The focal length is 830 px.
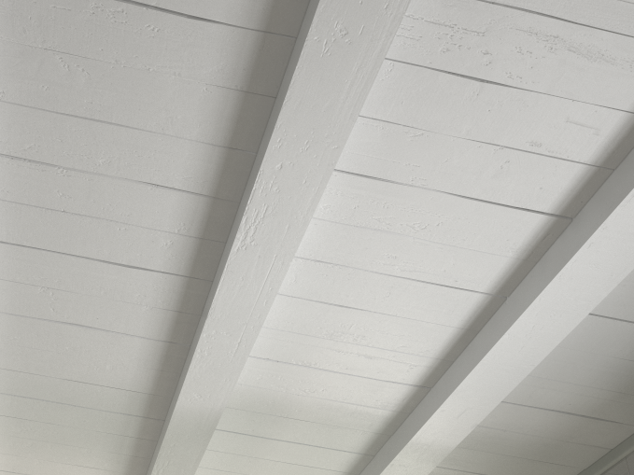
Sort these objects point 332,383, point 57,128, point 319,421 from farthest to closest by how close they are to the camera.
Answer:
1. point 319,421
2. point 332,383
3. point 57,128

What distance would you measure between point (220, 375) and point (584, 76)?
1442 mm

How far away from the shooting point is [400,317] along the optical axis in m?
2.60

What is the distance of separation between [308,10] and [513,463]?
225 cm

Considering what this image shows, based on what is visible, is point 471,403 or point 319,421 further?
point 319,421

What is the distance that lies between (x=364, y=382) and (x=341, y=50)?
1477mm

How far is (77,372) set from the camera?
287 centimetres

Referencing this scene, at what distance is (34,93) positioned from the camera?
1909 mm

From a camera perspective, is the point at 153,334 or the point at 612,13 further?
the point at 153,334

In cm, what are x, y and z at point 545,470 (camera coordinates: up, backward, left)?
(-93, -339, -90)

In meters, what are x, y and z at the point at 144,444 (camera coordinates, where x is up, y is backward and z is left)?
(-0.85, -3.30, 0.70)

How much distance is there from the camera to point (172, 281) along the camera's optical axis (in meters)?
2.46

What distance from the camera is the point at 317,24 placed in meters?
1.67

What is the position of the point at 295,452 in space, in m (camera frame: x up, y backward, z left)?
(-0.86, -3.32, 0.09)

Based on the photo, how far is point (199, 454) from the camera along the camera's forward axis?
3134 millimetres

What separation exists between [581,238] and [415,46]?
2.37 ft

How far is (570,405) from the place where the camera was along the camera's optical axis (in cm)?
299

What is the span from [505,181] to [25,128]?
1.21 m

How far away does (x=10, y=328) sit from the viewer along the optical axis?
8.75 ft

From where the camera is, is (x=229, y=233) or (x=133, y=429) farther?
(x=133, y=429)

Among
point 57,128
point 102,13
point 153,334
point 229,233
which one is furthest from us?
point 153,334

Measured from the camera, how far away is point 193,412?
2888mm

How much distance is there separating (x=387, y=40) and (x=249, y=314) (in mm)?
1019
